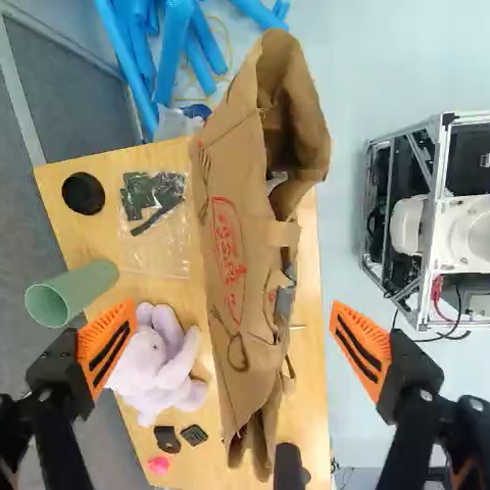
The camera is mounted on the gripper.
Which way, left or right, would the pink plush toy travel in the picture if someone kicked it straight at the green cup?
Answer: left
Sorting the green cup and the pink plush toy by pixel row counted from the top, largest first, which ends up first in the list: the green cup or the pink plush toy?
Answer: the pink plush toy
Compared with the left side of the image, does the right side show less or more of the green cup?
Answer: less
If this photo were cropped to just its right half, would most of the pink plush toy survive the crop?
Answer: no
